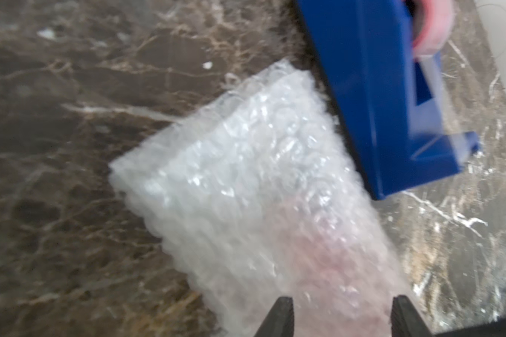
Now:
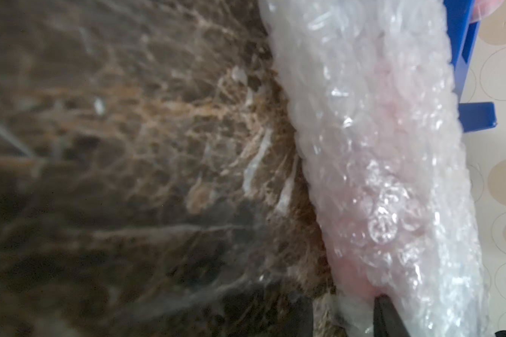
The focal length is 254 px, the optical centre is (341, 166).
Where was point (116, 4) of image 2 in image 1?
[120, 278]
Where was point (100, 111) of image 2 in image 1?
out of view
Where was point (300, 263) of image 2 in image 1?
out of view
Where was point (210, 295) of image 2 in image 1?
out of view
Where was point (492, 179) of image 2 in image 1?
out of view
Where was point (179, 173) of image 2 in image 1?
out of view
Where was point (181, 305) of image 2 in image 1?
out of view
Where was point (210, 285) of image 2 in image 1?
out of view
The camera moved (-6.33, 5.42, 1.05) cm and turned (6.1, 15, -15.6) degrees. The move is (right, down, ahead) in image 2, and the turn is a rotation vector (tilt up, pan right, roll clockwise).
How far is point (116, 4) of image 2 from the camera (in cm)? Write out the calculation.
In image 1: (120, 278)
Lens distortion: small, but non-square pixels can throw off triangulation
Depth by eye ≈ 5.5 cm
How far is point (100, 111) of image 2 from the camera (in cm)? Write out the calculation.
In image 1: out of view, so can't triangulate
Depth by eye ≈ 5.2 cm
